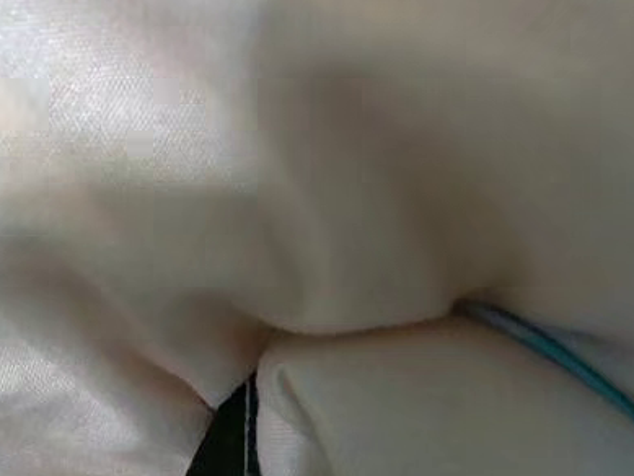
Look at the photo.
### please estimate depth for the point at (x=154, y=145)
Use inches.
Roughly 2.4 inches from the viewpoint.

### How far away from the viewer does the point at (x=137, y=256) sit? Use inches.
Its depth is about 2.6 inches.

### How far back from the lens is the point at (x=256, y=70)? Use inches.
2.3 inches from the camera.

### What is the depth value of the point at (x=225, y=194)? Use inches.
2.5 inches.

### Distance of the point at (x=13, y=110) relative to the point at (x=225, y=194)? Use inches.
The distance is about 0.9 inches.

### distance camera the point at (x=13, y=110)
Use inches.
About 2.5 inches from the camera.

### What's the 3D distance the point at (x=137, y=256) to the point at (x=250, y=315)? Use inches.
0.6 inches

